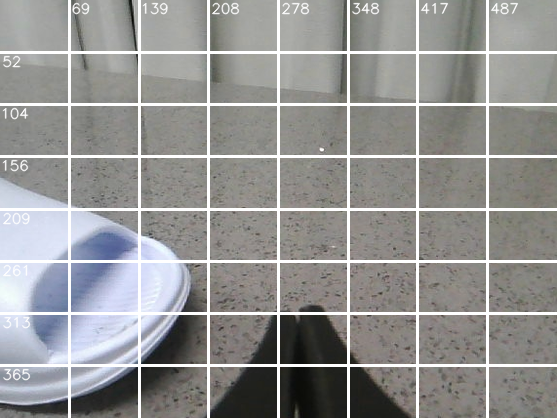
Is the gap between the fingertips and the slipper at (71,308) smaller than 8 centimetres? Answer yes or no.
no
